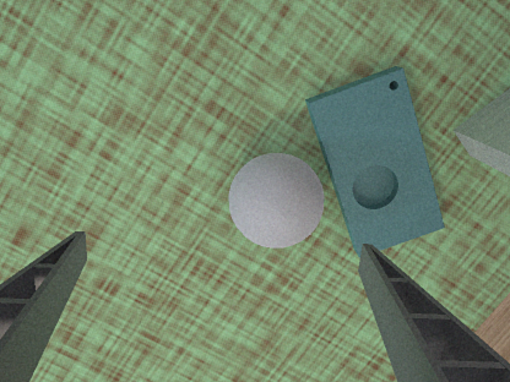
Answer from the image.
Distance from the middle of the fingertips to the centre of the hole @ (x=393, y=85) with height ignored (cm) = 12.4
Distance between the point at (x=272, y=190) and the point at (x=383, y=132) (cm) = 9.9
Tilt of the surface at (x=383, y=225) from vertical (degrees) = 90
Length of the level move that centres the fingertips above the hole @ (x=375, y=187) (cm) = 12.3
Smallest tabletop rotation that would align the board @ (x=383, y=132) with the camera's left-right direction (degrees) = 70
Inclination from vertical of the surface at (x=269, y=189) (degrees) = 54
